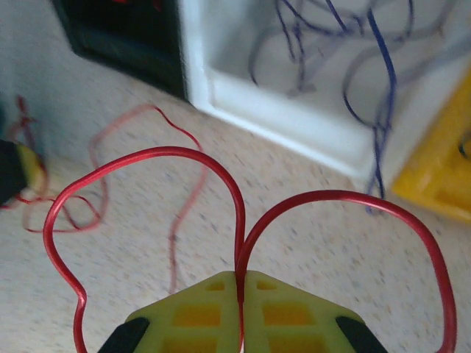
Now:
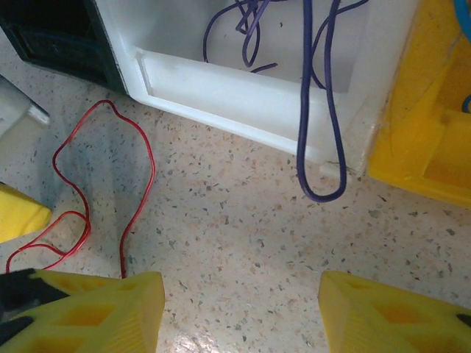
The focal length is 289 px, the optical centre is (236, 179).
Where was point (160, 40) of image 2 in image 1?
[223, 58]
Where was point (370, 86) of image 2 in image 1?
[407, 137]
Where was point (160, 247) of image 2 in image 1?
[204, 230]
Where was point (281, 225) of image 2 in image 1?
[311, 218]
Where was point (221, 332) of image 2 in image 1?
hidden
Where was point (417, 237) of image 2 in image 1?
[414, 234]
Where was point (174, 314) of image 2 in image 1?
hidden
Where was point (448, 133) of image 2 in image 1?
[454, 174]
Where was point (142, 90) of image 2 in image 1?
[204, 100]
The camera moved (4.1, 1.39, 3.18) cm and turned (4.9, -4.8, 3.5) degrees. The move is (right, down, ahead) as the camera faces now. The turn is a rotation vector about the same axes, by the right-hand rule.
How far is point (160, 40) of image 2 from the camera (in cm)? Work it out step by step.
In image 1: (223, 58)
Lens distortion: small
Without the rotation = (223, 58) rotated by (-4.9, 4.8, -3.5) degrees = (241, 86)
Parallax in x = 241 - 160 = 81 px
Pixels from centre = 241 - 236 = 5 px
Depth = (focal length * move right - pixels from centre * move ahead) / parallax = (289 * 4.1 - 5 * 3.18) / 81 = (1184.9 - 15.9) / 81 = 1169 / 81 = 14.4 cm
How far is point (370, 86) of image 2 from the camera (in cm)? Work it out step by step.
In image 1: (407, 137)
Lens distortion: small
Without the rotation = (407, 137) rotated by (-4.9, 4.8, -3.5) degrees = (437, 149)
Parallax in x = 437 - 370 = 67 px
Pixels from centre = 437 - 236 = 201 px
Depth = (focal length * move right - pixels from centre * move ahead) / parallax = (289 * 4.1 - 201 * 3.18) / 67 = (1184.9 - 639.18) / 67 = 545.72 / 67 = 8.1 cm
